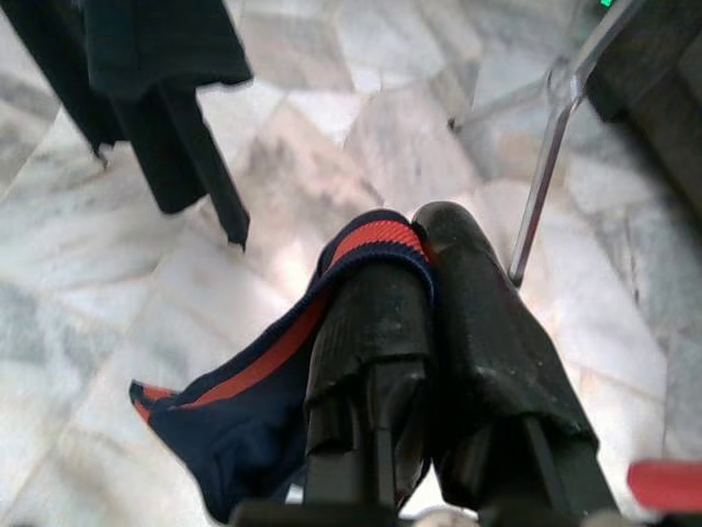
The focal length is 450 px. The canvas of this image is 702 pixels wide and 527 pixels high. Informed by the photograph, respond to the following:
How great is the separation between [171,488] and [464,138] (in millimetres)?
882

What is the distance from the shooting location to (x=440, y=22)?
1.18 metres

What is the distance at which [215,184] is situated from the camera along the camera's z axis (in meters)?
0.53

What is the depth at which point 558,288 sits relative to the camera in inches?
34.84

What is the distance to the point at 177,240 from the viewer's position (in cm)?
81.1

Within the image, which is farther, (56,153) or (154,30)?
(56,153)

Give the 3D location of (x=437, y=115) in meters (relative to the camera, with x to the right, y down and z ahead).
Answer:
(0.196, -0.335, 1.034)

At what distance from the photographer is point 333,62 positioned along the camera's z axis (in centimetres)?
106.0

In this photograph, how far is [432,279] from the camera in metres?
0.07

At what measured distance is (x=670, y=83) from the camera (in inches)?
34.99

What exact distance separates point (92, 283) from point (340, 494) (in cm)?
82.2

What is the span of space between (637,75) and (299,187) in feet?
2.54

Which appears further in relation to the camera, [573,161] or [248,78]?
[573,161]

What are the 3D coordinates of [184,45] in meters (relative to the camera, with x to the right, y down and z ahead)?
(-0.133, -0.169, 0.350)

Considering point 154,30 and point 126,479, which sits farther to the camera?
point 126,479

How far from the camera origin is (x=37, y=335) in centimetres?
70.7

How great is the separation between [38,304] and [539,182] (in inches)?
33.77

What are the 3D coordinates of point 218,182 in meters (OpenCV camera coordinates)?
(-0.161, -0.092, 0.533)

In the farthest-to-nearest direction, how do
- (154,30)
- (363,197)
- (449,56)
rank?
(449,56) → (363,197) → (154,30)

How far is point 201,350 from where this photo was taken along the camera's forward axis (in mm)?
731

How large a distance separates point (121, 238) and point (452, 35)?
949mm

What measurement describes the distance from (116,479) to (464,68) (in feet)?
3.68

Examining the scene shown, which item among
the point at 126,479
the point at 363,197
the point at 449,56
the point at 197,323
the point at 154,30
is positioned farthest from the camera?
the point at 449,56
